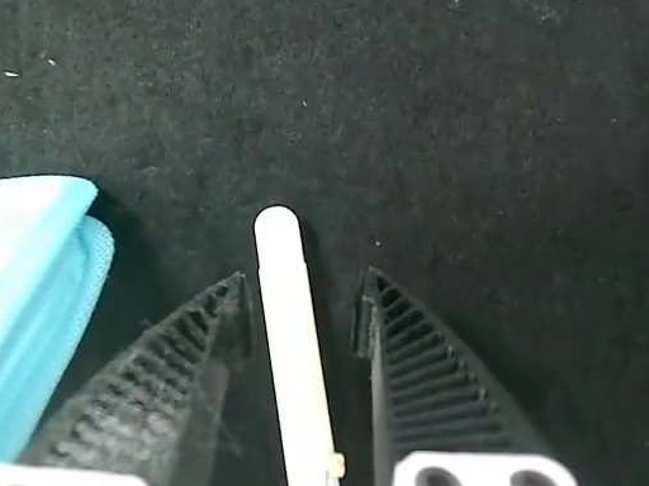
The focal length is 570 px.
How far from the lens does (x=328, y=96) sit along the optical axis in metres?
0.162

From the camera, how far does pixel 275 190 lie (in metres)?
0.162

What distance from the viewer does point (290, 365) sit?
14.0 centimetres

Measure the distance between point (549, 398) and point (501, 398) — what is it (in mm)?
51

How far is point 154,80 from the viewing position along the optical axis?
175 millimetres

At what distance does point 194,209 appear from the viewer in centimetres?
16.7

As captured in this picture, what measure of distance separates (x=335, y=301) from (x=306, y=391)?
0.085 feet

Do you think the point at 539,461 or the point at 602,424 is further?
the point at 602,424

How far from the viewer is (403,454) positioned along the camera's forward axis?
87 mm

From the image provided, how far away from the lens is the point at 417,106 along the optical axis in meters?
0.156

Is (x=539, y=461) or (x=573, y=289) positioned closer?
(x=539, y=461)

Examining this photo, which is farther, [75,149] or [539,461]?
[75,149]

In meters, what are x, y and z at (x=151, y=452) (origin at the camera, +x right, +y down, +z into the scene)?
(-0.026, 0.031, 0.085)

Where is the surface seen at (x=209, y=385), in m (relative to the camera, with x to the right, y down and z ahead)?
(-0.021, 0.026, 0.106)

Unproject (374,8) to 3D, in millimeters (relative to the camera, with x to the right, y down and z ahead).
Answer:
(14, -67, 162)

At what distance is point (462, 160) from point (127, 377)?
0.099m

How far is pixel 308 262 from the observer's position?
6.21 inches

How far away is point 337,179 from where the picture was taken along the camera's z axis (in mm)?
159

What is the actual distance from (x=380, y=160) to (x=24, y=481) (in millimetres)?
111

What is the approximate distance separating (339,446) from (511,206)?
0.076 meters

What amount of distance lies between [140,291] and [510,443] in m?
0.115
